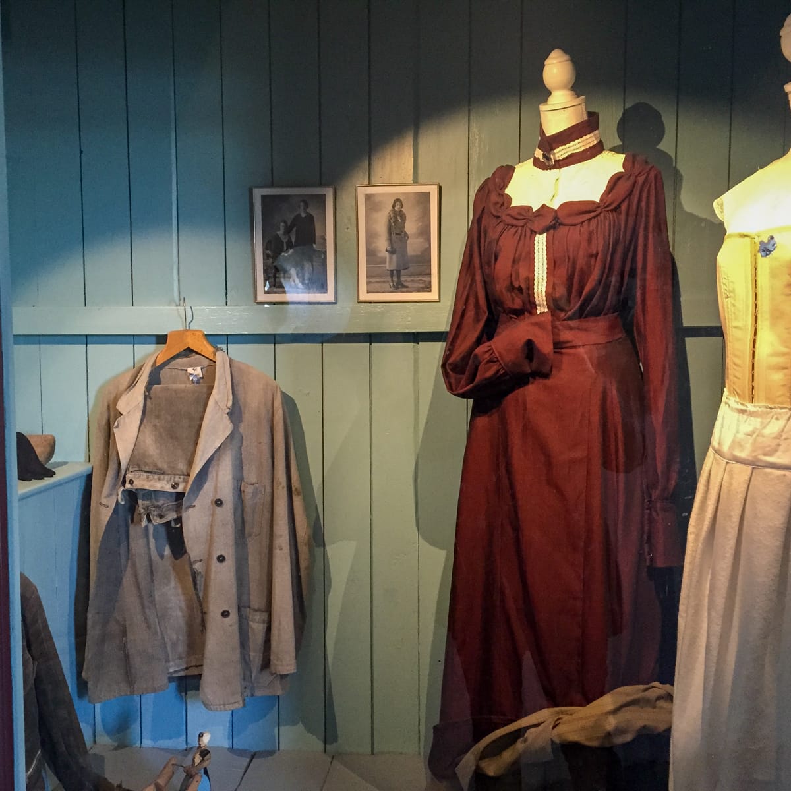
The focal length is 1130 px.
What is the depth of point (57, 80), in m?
2.248
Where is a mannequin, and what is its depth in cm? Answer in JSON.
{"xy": [556, 432], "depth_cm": 234.5}
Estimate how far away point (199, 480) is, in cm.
241.9
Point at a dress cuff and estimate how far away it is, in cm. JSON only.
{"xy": [662, 534], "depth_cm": 228.4}
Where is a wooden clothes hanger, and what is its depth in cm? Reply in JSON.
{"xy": [186, 341], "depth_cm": 235.8}
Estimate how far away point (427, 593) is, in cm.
250.9
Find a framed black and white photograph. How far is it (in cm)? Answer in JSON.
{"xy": [398, 242], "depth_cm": 240.9}
